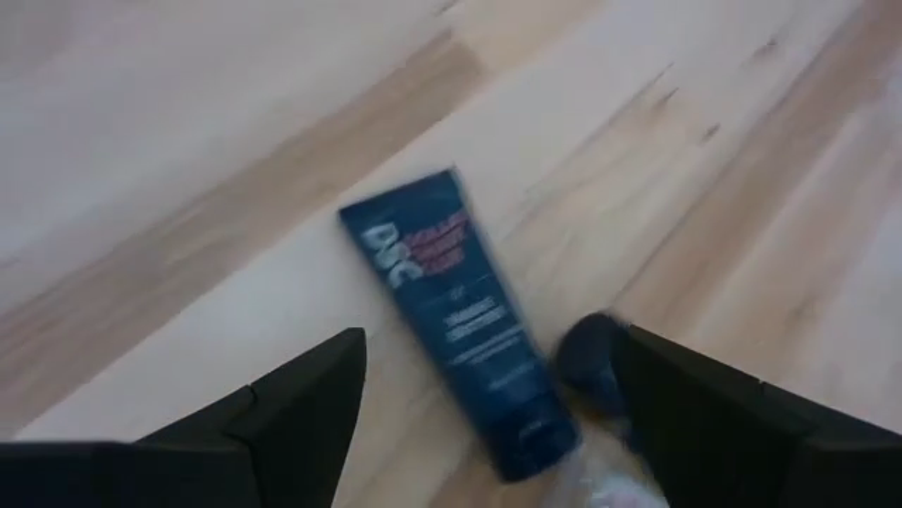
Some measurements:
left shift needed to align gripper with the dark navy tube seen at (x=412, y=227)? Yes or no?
Yes
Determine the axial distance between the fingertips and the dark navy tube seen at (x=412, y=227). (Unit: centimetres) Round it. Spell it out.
Five centimetres
